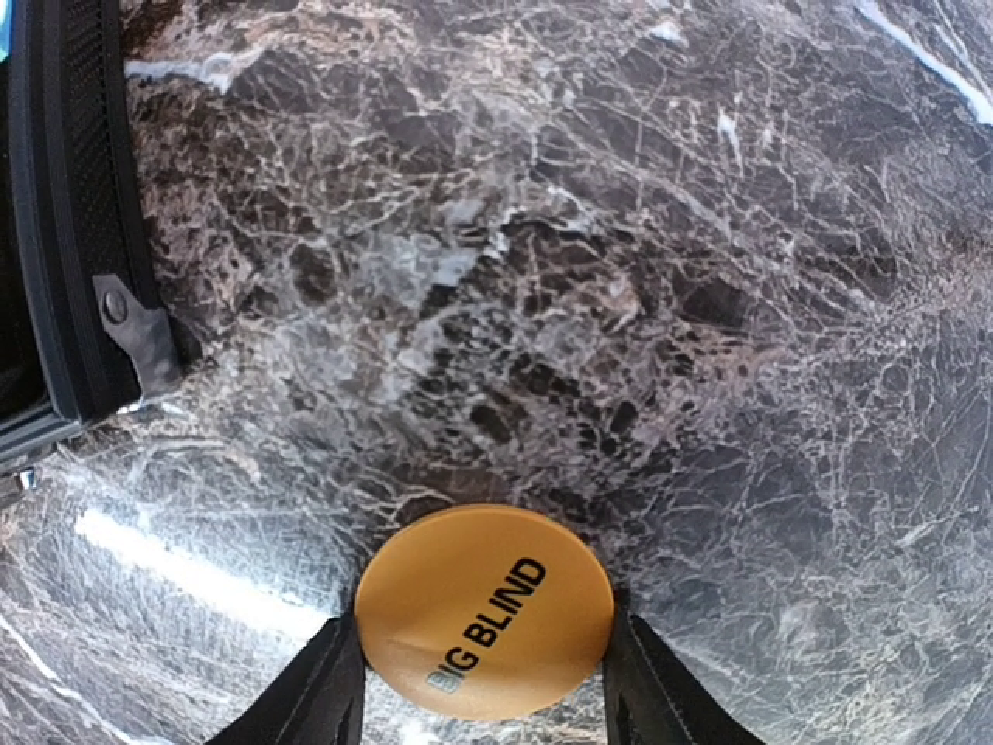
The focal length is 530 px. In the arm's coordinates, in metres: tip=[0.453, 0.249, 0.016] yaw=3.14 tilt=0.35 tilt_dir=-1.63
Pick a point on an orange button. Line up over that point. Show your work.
Orange button: at (484, 604)
Where the gripper would land: (483, 643)
Offset right in the picture ≈ 0.000 m
Offset up in the picture ≈ 0.011 m
Picture right, in the arm's axes = (cos(yaw), sin(yaw)) = (cos(3.14), sin(3.14)) = (-1.000, 0.002)
Picture up, in the arm's axes = (-sin(yaw), cos(yaw)) = (-0.002, -1.000)
Move = offset right × picture right + offset up × picture up = 0.000 × (-1.000, 0.002) + 0.011 × (-0.002, -1.000) = (0.000, -0.011) m
New position = tip + move = (0.453, 0.249) + (0.000, -0.011) = (0.453, 0.238) m
Distance to move = √(0.000² + (-0.011)²) = 0.011 m
Lined up before moving (within 0.02 m)? 0.011 < 0.02, so yes
